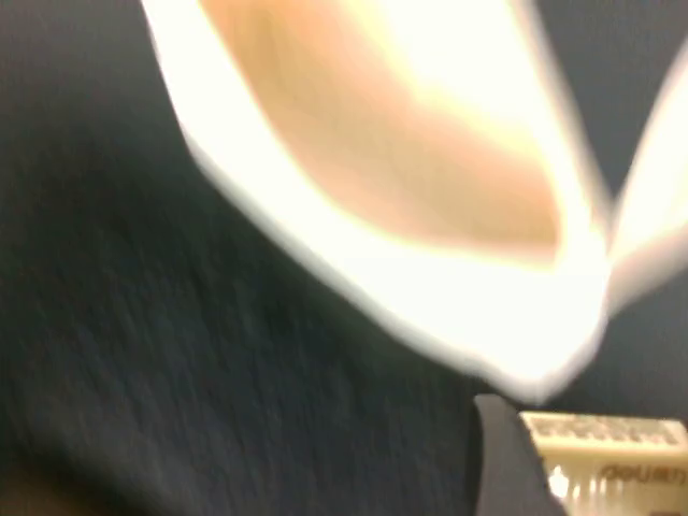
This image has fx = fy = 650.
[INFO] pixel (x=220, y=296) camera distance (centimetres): 31.8
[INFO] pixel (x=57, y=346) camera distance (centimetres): 31.9
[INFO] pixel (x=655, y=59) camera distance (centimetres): 32.0
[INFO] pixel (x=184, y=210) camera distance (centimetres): 32.6
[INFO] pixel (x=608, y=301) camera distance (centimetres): 30.8
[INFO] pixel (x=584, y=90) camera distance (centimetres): 32.1
